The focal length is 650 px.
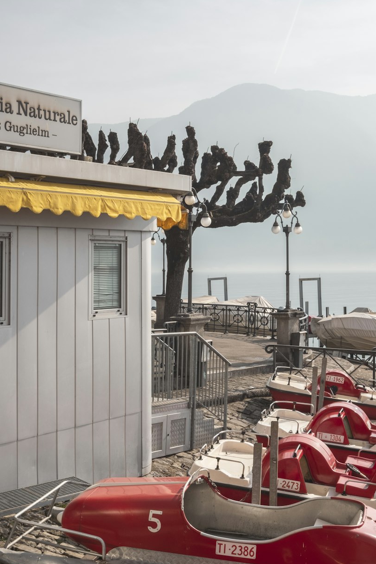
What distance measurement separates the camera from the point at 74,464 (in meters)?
8.32

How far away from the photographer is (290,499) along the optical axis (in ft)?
25.2

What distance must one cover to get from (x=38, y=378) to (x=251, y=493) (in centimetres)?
288

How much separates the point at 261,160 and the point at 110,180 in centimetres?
1644

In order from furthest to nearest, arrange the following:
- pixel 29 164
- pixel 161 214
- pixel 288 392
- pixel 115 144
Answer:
1. pixel 115 144
2. pixel 288 392
3. pixel 161 214
4. pixel 29 164

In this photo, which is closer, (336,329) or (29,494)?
(29,494)

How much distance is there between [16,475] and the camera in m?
7.66

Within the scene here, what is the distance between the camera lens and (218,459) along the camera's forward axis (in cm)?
832

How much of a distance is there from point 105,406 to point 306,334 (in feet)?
40.2

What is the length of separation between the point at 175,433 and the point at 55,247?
14.5ft

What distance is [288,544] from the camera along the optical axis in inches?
227

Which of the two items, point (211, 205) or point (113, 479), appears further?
point (211, 205)

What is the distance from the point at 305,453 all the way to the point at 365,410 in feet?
16.9

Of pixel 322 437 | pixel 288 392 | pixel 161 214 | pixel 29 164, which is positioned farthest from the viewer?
pixel 288 392

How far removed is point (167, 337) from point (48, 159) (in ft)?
16.2

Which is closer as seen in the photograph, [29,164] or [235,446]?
[29,164]

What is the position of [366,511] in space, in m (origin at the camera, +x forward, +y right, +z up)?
(6.05, 1.67, -2.15)

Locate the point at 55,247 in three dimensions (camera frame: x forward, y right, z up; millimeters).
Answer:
(8058, -1632, 420)

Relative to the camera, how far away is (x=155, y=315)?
26.8m

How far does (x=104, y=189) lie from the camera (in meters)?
8.23

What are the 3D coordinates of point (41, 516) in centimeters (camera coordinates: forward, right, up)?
(752, -172, -274)

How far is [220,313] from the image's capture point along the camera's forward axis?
103 ft

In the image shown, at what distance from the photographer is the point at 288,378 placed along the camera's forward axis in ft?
50.0
